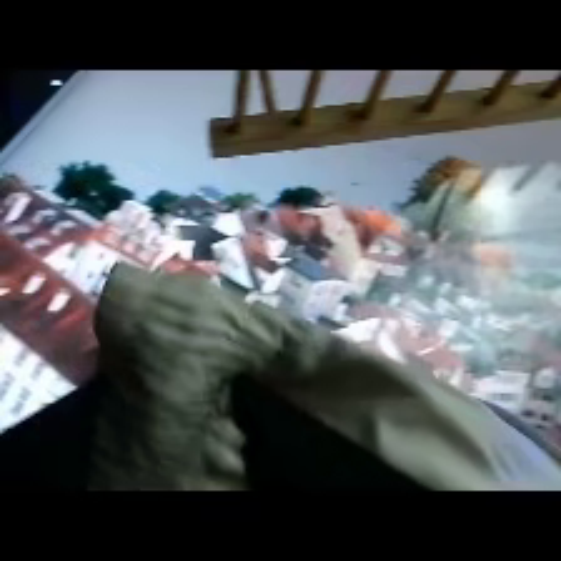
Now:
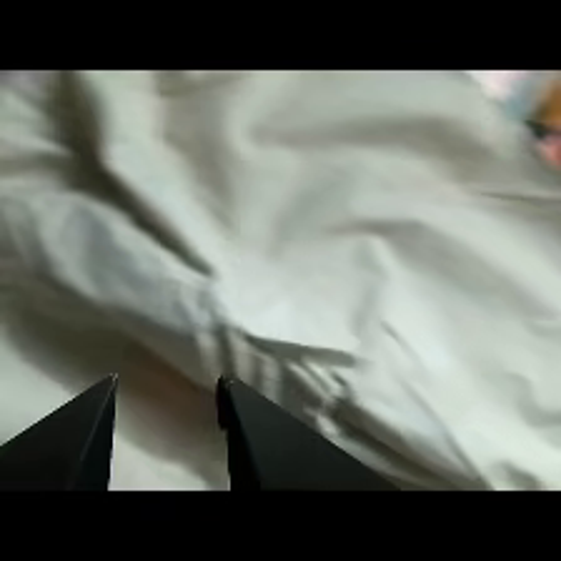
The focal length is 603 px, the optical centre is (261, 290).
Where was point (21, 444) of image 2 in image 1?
on the gripper
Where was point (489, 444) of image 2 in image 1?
out of view
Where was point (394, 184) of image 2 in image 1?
out of view
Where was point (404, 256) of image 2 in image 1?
out of view
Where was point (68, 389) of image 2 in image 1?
out of view
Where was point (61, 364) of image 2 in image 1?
out of view
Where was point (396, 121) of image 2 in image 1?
out of view
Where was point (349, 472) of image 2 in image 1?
on the gripper
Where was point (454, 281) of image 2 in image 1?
out of view
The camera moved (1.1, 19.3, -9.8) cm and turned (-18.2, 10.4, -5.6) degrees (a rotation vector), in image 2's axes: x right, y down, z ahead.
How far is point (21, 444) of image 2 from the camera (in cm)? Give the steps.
Same point in image 1: it moves with the camera, so can't triangulate
Depth by eye ~ 11.5 cm
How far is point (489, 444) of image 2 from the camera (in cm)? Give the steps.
Same point in image 1: out of view, so can't triangulate
Depth by eye ~ 39.9 cm
